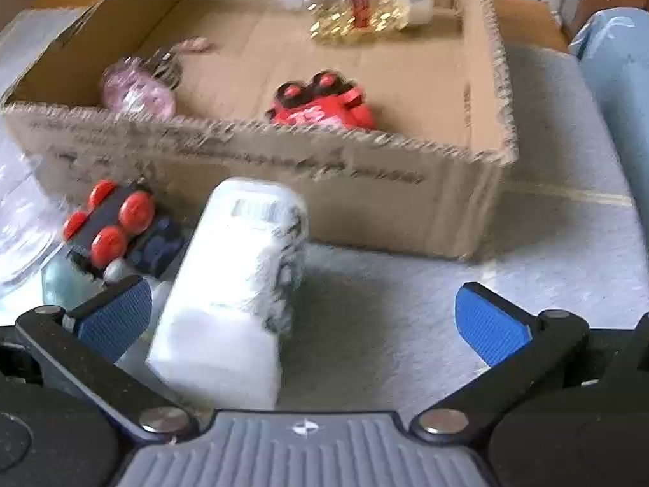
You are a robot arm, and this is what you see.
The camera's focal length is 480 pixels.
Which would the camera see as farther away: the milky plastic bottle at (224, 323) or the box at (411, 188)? box
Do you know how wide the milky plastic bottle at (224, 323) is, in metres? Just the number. 0.043
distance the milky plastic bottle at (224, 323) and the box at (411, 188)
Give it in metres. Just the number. 0.094
